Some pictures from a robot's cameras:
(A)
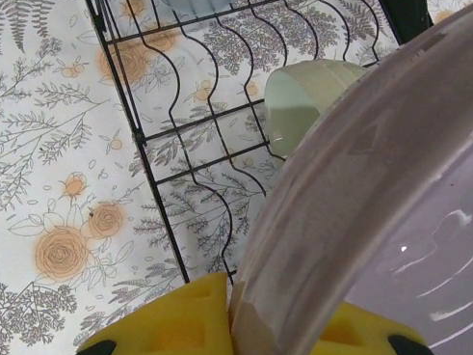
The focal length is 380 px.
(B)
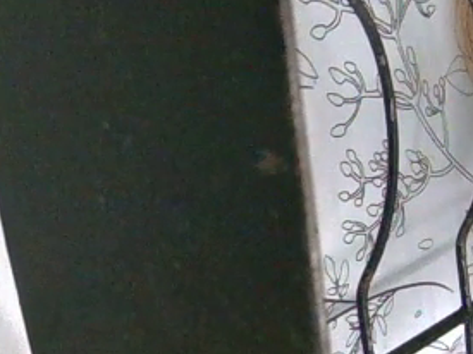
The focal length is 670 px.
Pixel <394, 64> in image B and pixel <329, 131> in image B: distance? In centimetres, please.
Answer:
They're about 3.0 cm apart.
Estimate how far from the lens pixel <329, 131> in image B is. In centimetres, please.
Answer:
Looks like 16.4 cm.
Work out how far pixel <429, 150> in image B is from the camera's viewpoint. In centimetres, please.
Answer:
Maybe 19.3 cm.
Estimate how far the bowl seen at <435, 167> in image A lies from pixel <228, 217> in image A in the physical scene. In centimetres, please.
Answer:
Close to 30.0 cm.
